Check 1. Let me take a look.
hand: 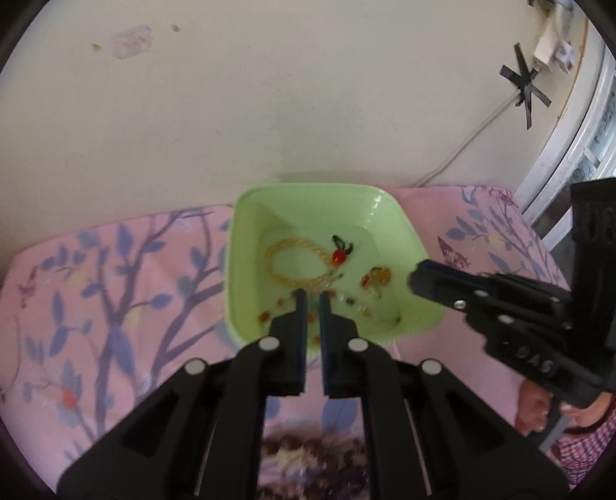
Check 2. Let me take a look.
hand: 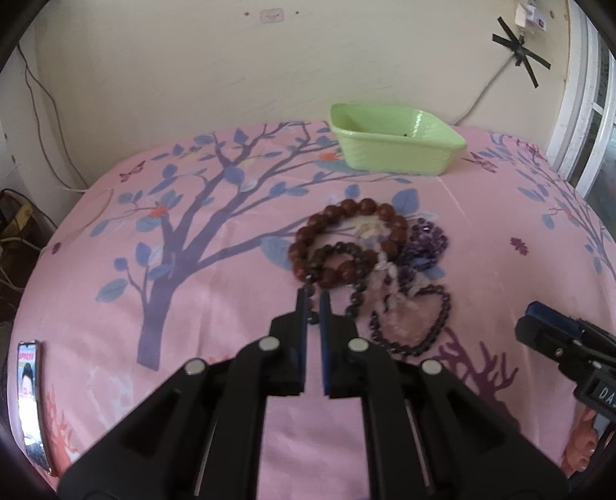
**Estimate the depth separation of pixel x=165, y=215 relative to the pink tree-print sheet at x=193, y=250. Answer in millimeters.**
The difference in camera distance, pixel x=165, y=215 minus the pink tree-print sheet at x=193, y=250, is 36 mm.

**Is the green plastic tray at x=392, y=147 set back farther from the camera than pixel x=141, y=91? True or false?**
False

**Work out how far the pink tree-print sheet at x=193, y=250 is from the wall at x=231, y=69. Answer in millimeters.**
The straight-line distance between the pink tree-print sheet at x=193, y=250 and the wall at x=231, y=69 is 309 mm.

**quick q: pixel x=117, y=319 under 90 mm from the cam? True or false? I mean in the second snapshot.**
False

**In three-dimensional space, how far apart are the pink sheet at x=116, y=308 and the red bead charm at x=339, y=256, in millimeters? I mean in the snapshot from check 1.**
Going straight from the pink sheet at x=116, y=308 to the red bead charm at x=339, y=256 covers 244 mm.

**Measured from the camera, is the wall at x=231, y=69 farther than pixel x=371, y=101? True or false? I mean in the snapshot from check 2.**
False

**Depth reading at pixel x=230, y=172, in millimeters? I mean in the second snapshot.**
The distance between the camera and pixel x=230, y=172 comes out to 283 mm.

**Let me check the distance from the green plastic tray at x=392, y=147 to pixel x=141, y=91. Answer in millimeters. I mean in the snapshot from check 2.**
As the crow flies, the green plastic tray at x=392, y=147 to pixel x=141, y=91 is 436 mm.

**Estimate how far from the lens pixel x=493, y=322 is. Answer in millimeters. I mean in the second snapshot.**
Relative to the camera, pixel x=493, y=322 sits at a depth of 134 mm.

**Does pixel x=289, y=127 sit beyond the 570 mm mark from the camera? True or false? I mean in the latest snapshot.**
False

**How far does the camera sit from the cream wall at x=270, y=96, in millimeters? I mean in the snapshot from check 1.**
The estimated depth of the cream wall at x=270, y=96 from the camera is 182 mm.

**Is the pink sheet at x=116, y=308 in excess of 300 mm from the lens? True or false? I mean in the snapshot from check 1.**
False

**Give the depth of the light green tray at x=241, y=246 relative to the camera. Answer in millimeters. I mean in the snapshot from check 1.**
As far as I can tell, the light green tray at x=241, y=246 is 203 mm from the camera.

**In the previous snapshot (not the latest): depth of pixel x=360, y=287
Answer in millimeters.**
The range from the camera to pixel x=360, y=287 is 229 mm.

